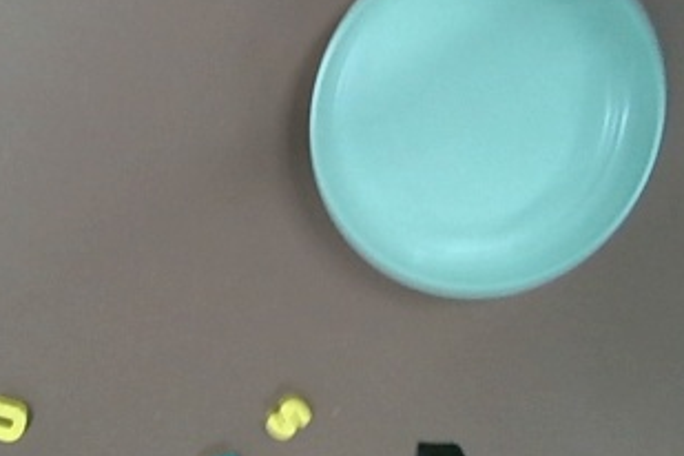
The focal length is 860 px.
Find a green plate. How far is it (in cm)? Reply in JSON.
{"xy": [490, 111], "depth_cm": 48.2}
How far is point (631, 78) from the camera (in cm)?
47.3
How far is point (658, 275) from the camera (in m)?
0.516
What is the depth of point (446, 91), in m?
0.478
